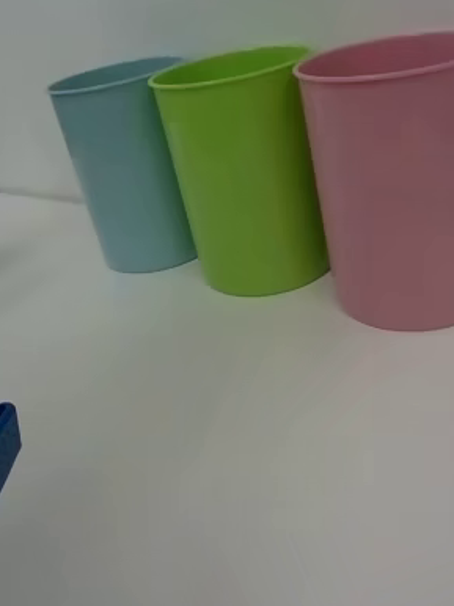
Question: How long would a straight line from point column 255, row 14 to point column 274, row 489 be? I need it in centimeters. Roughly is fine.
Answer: 44

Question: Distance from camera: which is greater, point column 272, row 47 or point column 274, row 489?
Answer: point column 272, row 47

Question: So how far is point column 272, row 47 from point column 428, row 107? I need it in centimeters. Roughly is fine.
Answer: 25

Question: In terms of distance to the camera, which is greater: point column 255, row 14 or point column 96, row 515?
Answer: point column 255, row 14

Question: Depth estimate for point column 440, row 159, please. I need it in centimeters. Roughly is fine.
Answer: 42

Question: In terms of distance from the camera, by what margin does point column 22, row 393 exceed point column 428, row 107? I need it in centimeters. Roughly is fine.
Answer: 16

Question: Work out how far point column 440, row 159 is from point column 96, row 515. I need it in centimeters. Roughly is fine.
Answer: 34

